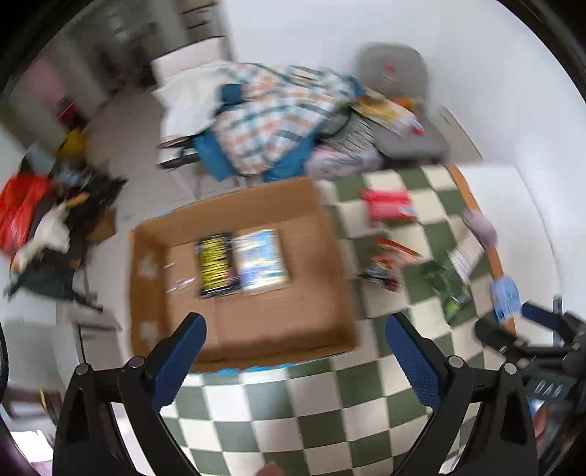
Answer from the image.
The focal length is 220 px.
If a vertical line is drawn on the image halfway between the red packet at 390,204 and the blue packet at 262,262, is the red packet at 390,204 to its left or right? right
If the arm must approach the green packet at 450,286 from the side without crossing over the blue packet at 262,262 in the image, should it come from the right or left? right
